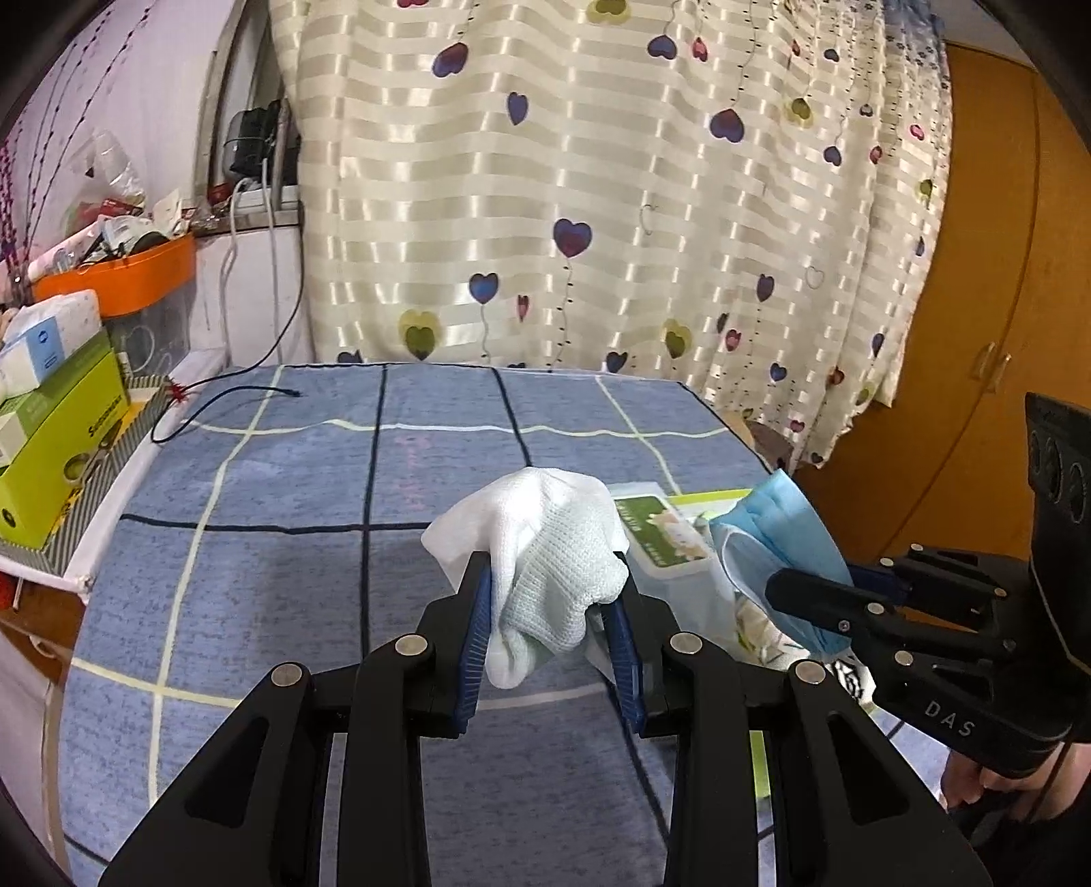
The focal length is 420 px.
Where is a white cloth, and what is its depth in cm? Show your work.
Pixel: (551, 531)
Edges: (497, 480), (578, 646)
Size in pixels = sqrt((578 - 497)**2 + (646 - 480)**2) = 185 px
Physical size ~ 5.1 cm
Depth = focal length * physical size / size in pixels = 420 * 5.1 / 185 = 11.6 cm
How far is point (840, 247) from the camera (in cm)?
65.5
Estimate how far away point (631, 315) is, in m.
0.69
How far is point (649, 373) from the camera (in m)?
0.81
